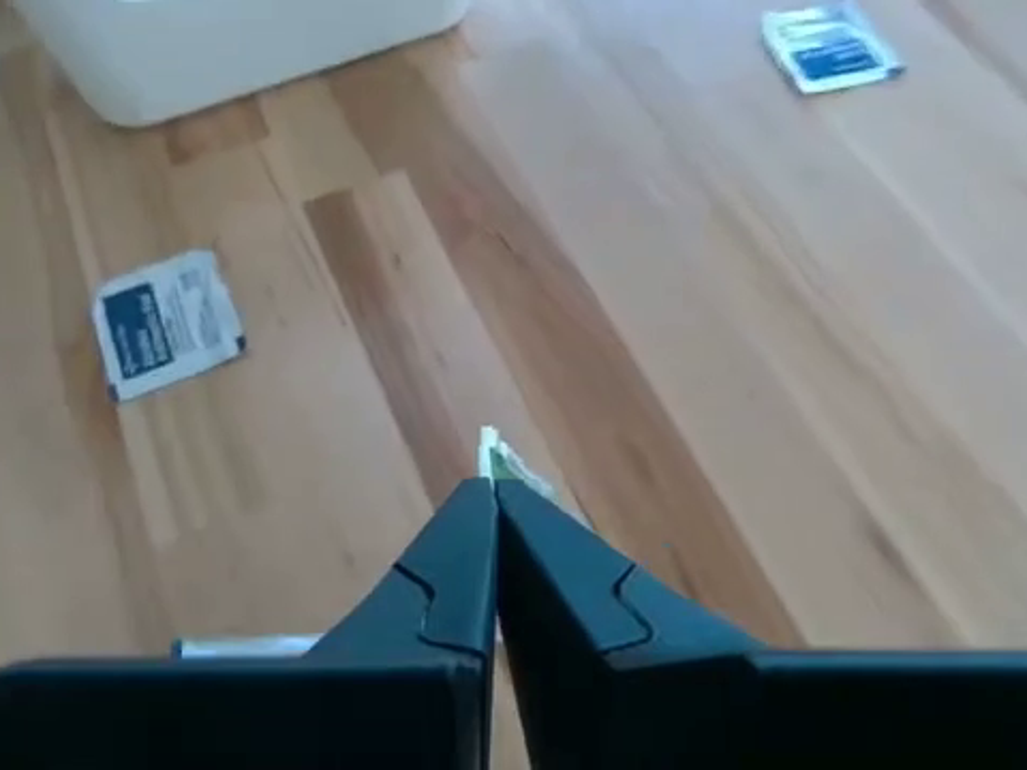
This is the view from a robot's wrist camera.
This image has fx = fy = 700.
Q1. The small white packet seen at (167, 321) width?
A1. roughly 1.9 inches

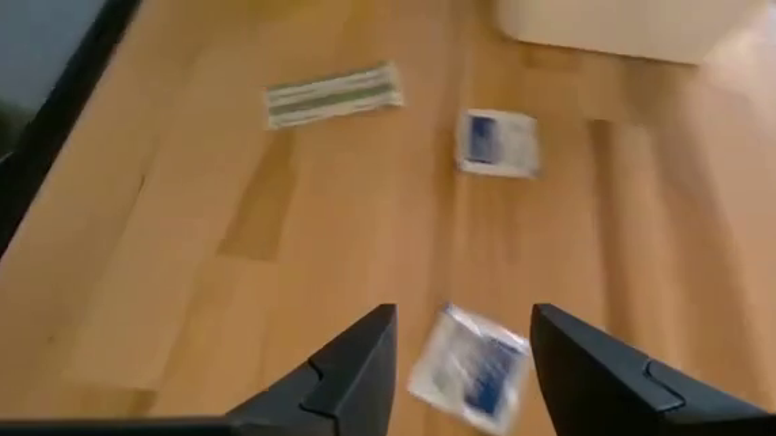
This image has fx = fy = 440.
Q2. The alcohol-wipe packet seen at (470, 371) width?
A2. roughly 2.0 inches

